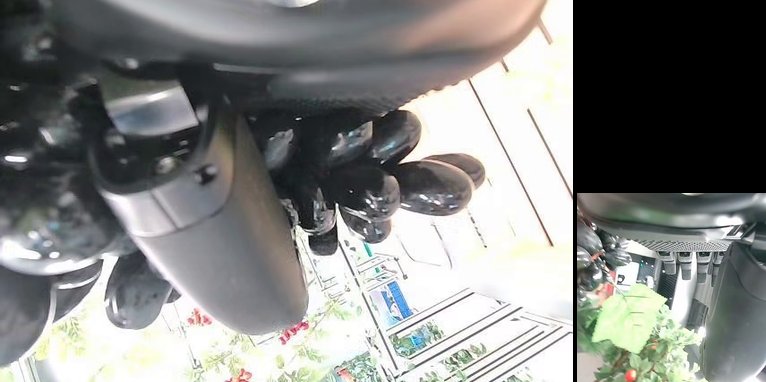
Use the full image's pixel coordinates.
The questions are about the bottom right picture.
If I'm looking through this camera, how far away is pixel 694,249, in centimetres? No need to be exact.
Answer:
9 cm
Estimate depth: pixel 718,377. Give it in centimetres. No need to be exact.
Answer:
8 cm
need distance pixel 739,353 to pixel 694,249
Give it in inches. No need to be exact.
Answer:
3 in
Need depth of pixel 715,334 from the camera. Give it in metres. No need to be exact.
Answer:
0.07 m
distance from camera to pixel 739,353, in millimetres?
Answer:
61 mm
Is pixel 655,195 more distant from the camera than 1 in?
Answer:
Yes
